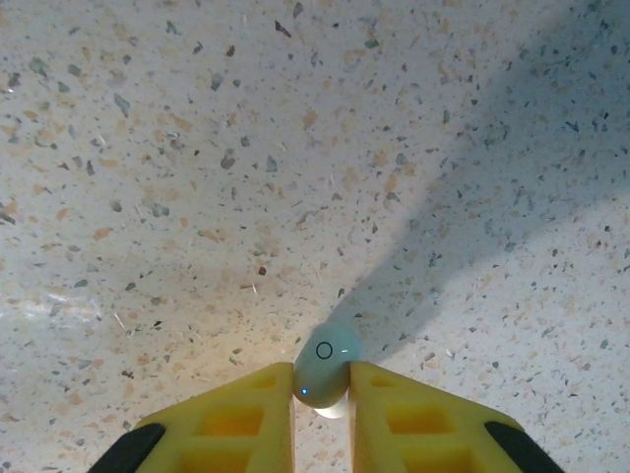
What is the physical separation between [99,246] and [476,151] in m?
0.095

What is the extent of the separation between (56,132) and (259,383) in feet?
0.213

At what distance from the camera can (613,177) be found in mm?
118

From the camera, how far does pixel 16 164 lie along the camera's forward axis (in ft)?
0.246

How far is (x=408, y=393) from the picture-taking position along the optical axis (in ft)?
0.241

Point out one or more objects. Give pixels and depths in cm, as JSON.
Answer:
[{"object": "loose earbud", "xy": [326, 358], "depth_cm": 9.4}, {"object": "table", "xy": [197, 147], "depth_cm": 8.3}]

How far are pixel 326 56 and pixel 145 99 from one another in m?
0.040

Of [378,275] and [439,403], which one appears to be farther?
[378,275]

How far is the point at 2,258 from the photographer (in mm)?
78

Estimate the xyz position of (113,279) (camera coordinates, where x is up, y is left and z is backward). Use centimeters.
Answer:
(-0.9, 4.5, -8.5)

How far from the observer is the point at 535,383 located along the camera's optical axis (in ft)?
0.430

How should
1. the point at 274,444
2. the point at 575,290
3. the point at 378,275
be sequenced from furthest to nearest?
the point at 575,290, the point at 378,275, the point at 274,444

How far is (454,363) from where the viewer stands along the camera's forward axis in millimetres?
118

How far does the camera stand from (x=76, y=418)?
9.1cm

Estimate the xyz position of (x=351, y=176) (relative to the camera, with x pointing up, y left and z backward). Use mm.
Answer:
(16, -9, -95)

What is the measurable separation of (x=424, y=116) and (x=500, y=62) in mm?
25

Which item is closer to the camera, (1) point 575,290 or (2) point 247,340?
(2) point 247,340

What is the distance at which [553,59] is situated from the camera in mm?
102
